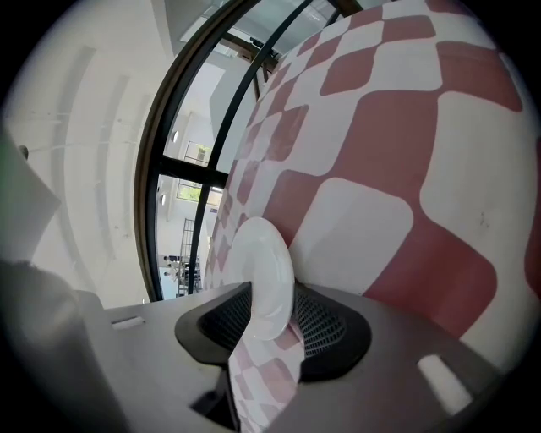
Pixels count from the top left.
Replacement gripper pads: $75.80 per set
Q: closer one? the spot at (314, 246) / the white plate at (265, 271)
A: The spot at (314, 246)
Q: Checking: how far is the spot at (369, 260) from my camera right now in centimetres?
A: 6cm
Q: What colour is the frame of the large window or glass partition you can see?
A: The frame is dark, close to black.
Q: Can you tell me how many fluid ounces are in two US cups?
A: 16 fluid ounces
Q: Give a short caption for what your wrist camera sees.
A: Gripper over a plate on a checkered tablecloth
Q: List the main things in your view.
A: Gripper fingers, plate, checkered cloth, glass panes, wall
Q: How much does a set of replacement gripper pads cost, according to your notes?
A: A set of replacement gripper pads costs $75.80.
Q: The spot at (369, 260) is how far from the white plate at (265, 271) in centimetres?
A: 9cm
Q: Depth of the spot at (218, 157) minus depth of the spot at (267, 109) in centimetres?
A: 17cm
